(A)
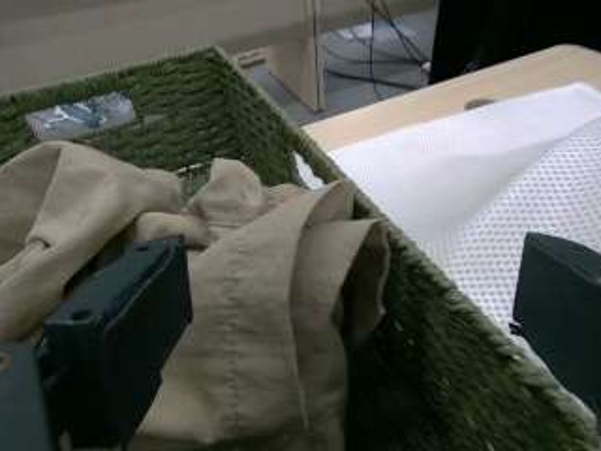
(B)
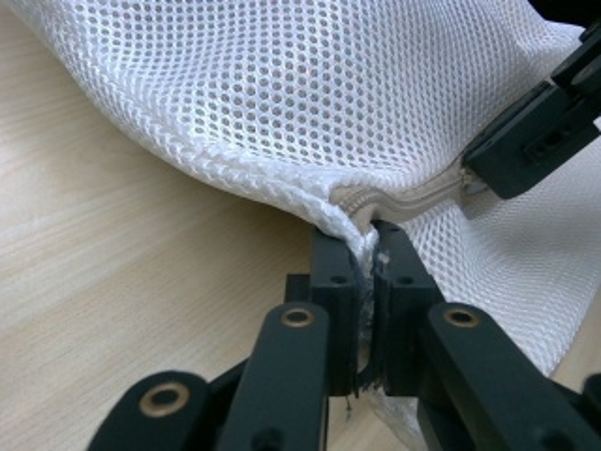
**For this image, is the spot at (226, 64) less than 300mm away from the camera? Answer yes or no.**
Yes.

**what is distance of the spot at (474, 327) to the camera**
67mm.

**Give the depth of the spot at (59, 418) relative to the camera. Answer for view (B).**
134mm.

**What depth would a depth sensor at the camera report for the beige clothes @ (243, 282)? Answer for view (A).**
133mm.

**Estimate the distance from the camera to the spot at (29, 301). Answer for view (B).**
157mm.

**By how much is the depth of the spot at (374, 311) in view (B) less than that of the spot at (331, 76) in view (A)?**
1798mm.

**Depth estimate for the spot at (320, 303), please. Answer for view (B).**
80mm.

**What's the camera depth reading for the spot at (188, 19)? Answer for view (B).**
161mm.

